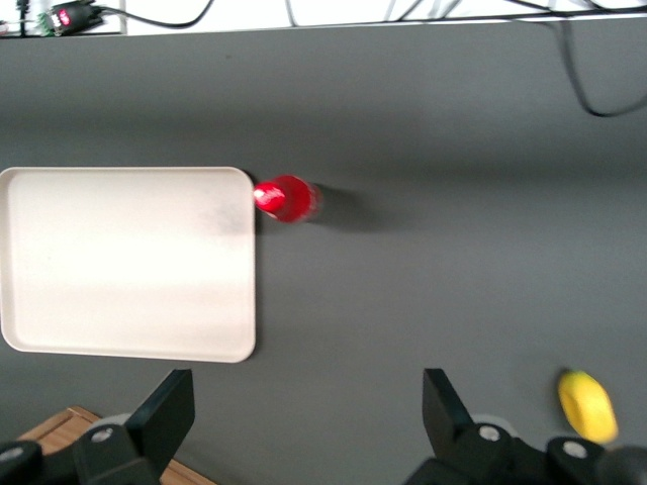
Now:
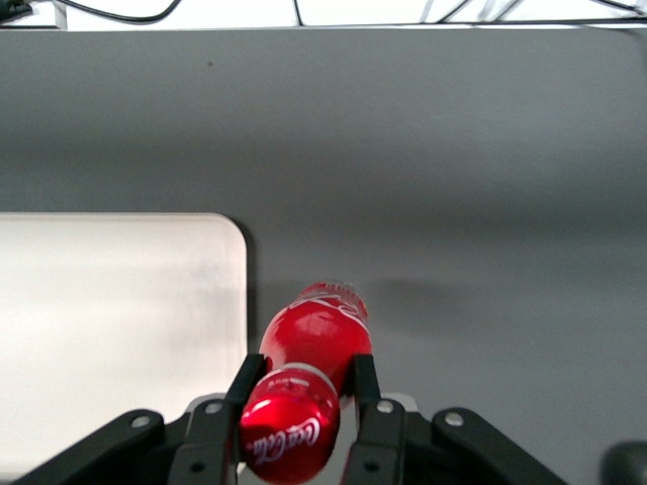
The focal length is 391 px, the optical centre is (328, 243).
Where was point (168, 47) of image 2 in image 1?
[198, 45]
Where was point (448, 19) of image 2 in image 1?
[405, 18]
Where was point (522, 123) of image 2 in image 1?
[461, 96]
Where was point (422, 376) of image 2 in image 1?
[384, 290]
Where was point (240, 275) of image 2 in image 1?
[249, 212]
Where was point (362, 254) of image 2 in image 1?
[339, 196]
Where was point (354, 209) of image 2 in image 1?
[333, 163]
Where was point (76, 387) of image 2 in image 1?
[132, 294]
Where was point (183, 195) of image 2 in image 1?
[208, 153]
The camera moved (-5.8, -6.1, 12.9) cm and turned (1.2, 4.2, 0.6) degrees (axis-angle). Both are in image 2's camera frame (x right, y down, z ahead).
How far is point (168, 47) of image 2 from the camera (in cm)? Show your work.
In image 1: (198, 45)
Lens distortion: small
Corrected for the turn = (198, 45) rotated by (-1.2, -4.2, -0.6) degrees = (165, 51)
Shift in y = 51 − 47 = 4 px, too small to triangulate
Depth by eye ≈ 37.3 cm
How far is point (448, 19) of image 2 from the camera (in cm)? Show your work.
In image 1: (405, 18)
Lens distortion: small
Corrected for the turn = (405, 18) rotated by (-1.2, -4.2, -0.6) degrees = (373, 31)
Shift in x = 373 − 448 = -75 px
Pixels from centre = 373 − 328 = 45 px
Depth = (focal length × move right − pixels from centre × move ahead) / shift = (391 × (-5.8) − 45 × 12.9) / (-75) = (-2267.8 − 580.5) / (-75) = -2848.3 / (-75) = 38.0 cm
